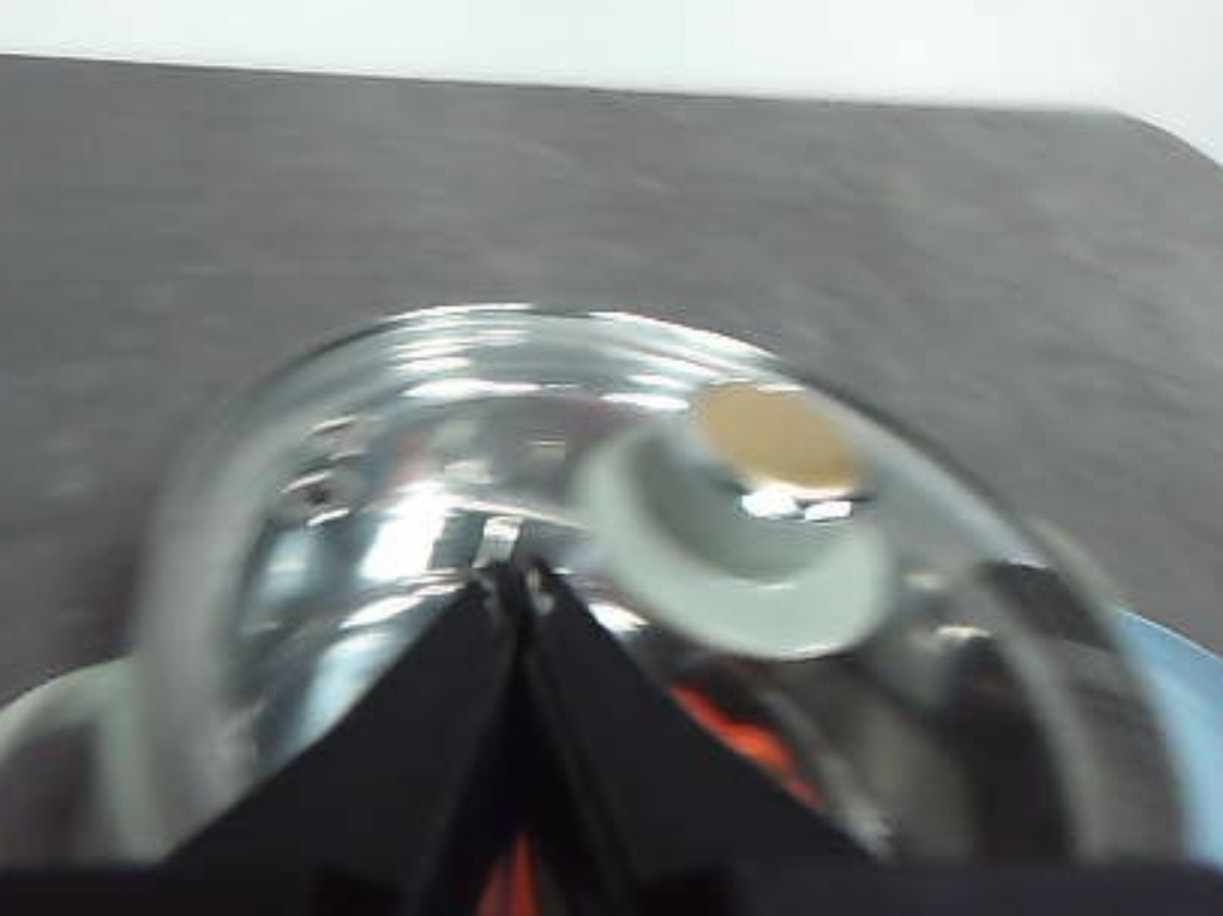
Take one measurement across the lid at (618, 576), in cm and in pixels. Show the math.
Real size ≈ 23.6 cm
Endpoints: (149, 557), (1088, 595)
Size in the image = √((1088 - 149)² + (595 - 557)²) = 940 px
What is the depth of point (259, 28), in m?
0.794
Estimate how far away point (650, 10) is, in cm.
89.6
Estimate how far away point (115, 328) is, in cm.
57.7
